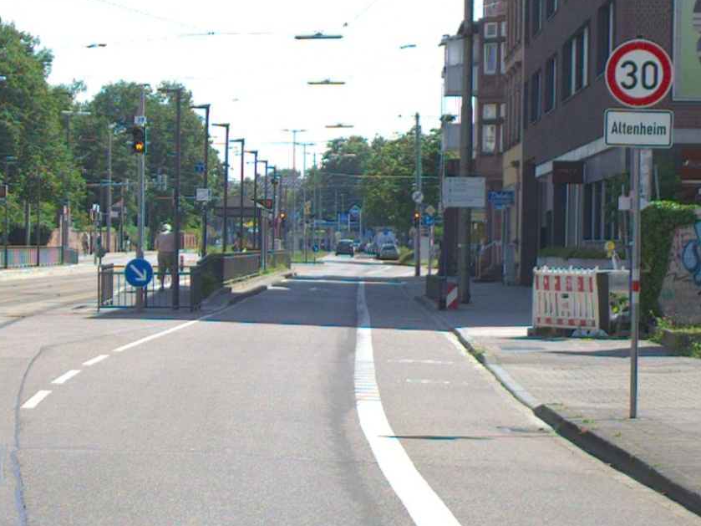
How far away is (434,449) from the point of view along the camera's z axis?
22.2m

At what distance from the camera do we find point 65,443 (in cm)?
2128

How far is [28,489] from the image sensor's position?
1732 centimetres

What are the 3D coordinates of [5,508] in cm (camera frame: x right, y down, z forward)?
(-196, 138, 1618)

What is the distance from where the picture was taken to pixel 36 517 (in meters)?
15.5

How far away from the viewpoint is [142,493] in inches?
669

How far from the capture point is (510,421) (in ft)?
86.7

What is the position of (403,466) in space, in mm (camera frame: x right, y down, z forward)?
(376, 1430, 20369)

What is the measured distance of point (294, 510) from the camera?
16433 mm

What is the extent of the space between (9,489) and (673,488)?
4.73 metres

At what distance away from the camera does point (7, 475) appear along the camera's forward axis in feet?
59.3

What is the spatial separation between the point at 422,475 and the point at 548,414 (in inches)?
337

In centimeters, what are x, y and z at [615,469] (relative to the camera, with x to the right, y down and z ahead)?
(192, 149, 2092)

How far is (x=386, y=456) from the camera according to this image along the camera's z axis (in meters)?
21.2
